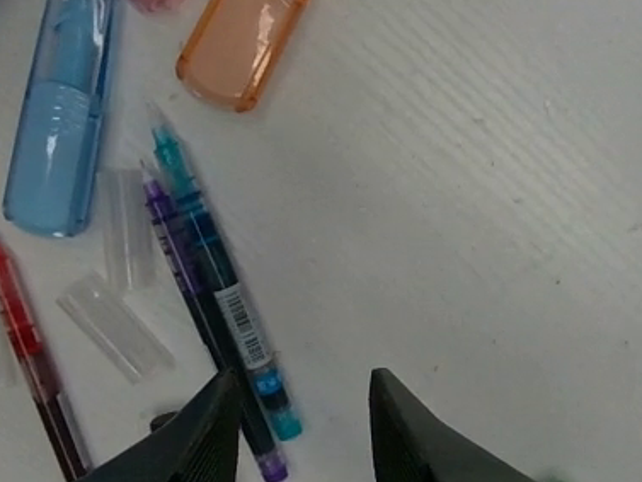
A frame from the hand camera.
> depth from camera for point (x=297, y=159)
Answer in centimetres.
22.5 cm
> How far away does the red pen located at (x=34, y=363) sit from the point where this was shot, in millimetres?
230 mm
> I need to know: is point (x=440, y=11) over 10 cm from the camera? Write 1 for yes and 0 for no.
1
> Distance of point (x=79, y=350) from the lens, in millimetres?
235 mm
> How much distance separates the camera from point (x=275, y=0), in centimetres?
20.3 cm
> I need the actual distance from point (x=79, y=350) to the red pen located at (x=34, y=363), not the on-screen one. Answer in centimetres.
1.5 cm
